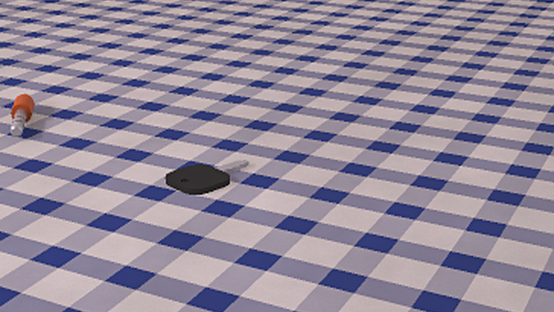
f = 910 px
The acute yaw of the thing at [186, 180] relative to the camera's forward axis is 45°.
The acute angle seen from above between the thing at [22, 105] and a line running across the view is 80°.
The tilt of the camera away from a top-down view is 69°.
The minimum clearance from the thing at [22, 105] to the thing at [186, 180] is 96 mm.
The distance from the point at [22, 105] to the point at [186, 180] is 130 mm.
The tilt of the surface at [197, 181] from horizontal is 2°.
